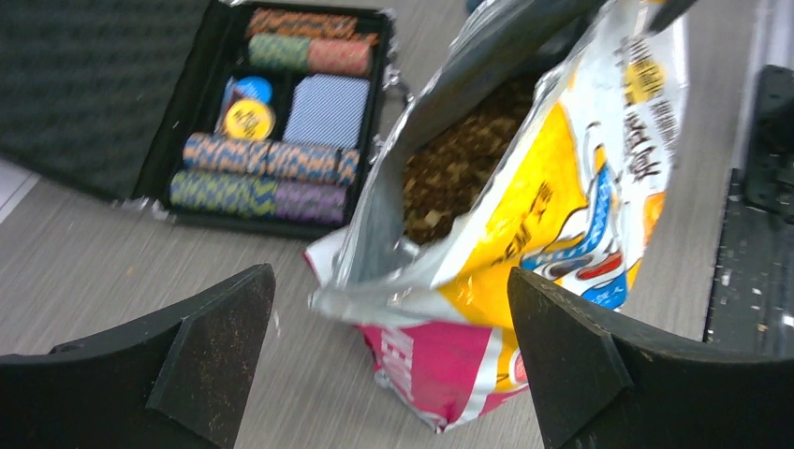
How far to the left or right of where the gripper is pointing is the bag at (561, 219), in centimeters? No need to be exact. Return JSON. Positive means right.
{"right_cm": 7}
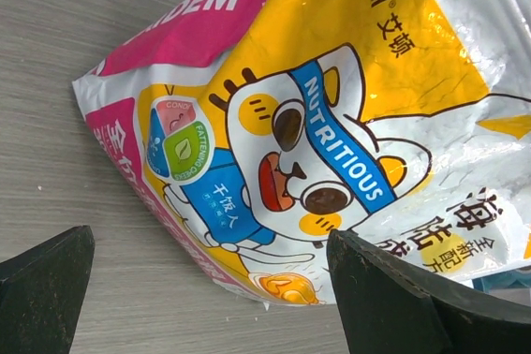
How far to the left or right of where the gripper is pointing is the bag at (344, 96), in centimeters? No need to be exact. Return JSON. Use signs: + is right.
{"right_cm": 6}
